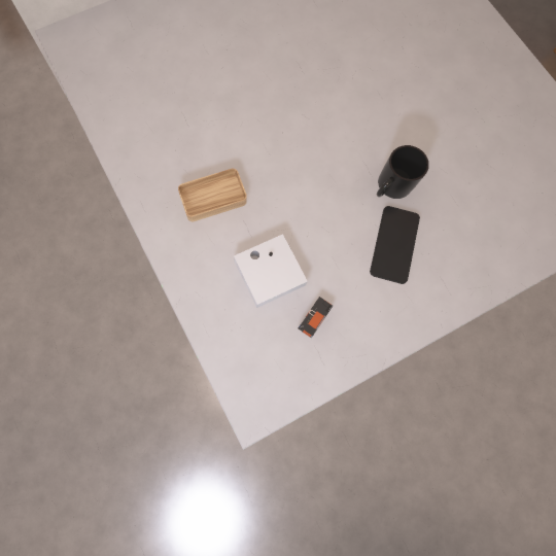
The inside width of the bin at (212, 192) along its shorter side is 6.7 centimetres.
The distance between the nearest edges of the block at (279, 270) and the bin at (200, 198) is 9.4 centimetres.
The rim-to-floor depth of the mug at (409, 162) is 7.7 centimetres.
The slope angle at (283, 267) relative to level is 0 deg.
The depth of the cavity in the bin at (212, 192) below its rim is 2.3 centimetres.
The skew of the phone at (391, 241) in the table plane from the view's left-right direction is 75 deg.
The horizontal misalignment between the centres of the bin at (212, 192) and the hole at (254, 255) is 15.2 centimetres.
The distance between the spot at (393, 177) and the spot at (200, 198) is 36.7 centimetres.
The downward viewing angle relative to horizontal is 74 deg.
